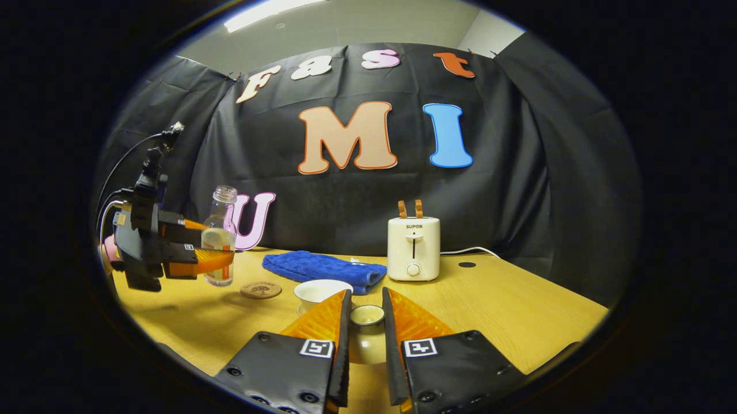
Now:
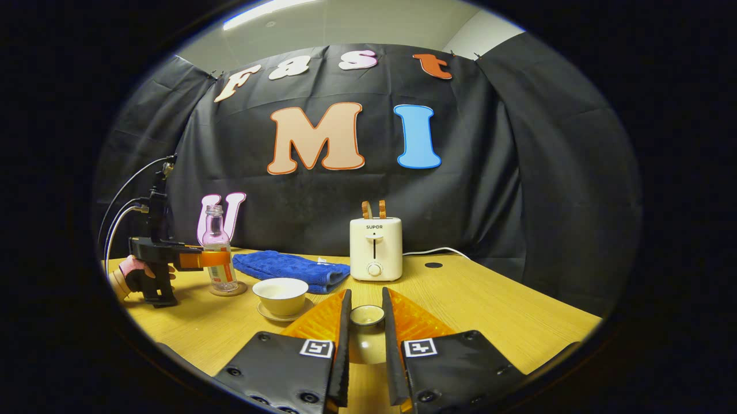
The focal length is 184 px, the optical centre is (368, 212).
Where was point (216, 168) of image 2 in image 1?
[243, 168]
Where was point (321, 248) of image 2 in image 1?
[353, 248]
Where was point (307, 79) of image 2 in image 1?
[332, 78]
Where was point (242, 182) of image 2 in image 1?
[271, 182]
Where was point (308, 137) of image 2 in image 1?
[339, 136]
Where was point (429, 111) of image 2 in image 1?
[458, 110]
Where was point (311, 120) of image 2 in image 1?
[341, 119]
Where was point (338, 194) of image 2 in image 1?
[371, 193]
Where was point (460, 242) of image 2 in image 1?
[492, 242]
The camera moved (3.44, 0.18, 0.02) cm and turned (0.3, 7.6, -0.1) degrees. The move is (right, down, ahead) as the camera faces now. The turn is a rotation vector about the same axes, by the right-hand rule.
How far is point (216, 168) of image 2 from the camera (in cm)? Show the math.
In image 1: (243, 168)
Lens distortion: too large to triangulate
Depth by eye ≈ 67.1 cm
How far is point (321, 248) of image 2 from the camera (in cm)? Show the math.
In image 1: (353, 248)
Lens distortion: small
Corrected for the turn = (353, 248) rotated by (-0.3, -7.6, 0.1) degrees = (328, 250)
Parallax in x = 328 − 321 = 7 px, too small to triangulate
Depth by eye ≈ 70.3 cm
